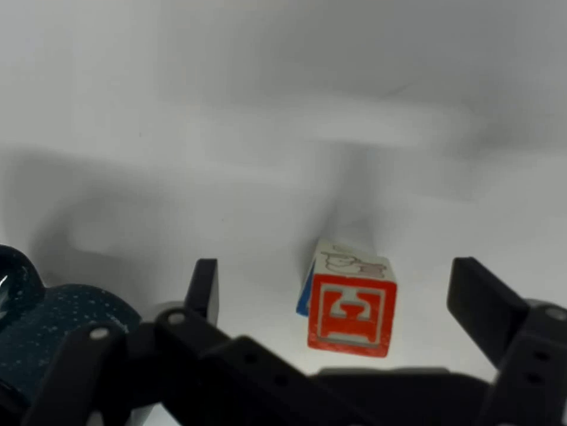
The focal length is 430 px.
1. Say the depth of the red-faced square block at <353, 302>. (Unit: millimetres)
156 millimetres.
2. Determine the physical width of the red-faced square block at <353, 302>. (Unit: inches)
1.2 inches.
